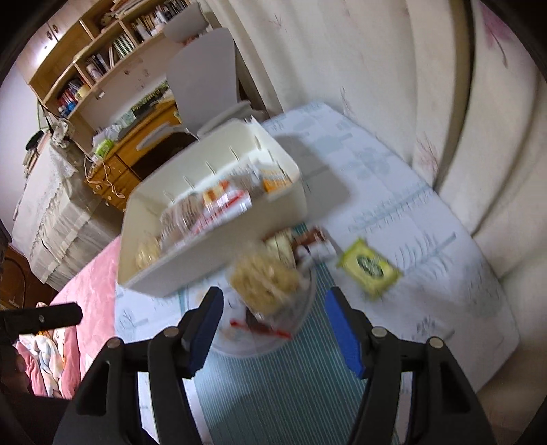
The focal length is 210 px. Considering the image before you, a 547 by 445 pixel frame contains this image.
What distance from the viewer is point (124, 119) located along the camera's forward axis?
1174 mm

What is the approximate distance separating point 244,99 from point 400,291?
0.84 metres

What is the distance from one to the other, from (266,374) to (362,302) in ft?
0.47

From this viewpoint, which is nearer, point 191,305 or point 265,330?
point 265,330

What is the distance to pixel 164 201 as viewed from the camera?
438mm

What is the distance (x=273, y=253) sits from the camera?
0.858 ft

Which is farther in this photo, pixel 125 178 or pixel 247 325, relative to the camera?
pixel 125 178

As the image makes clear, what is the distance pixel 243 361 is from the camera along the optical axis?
0.23 m

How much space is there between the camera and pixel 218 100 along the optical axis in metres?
0.72

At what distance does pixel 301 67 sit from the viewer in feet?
1.31

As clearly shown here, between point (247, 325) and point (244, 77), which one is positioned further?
point (244, 77)

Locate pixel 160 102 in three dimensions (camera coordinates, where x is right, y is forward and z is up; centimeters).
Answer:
(-75.5, 103.2, 88.5)

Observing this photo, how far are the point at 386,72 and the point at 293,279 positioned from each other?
0.29 meters

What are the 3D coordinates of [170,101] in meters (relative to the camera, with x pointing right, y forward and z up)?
(-0.589, 0.901, 0.761)

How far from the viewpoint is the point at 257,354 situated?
22.8 cm

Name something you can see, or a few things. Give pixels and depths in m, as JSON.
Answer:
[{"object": "plate", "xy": [242, 343], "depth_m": 0.240}, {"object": "bin", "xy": [191, 270], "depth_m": 0.281}, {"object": "snack bag", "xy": [265, 281], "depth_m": 0.219}]

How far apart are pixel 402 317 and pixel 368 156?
26.3cm

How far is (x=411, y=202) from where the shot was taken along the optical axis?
9.99 inches
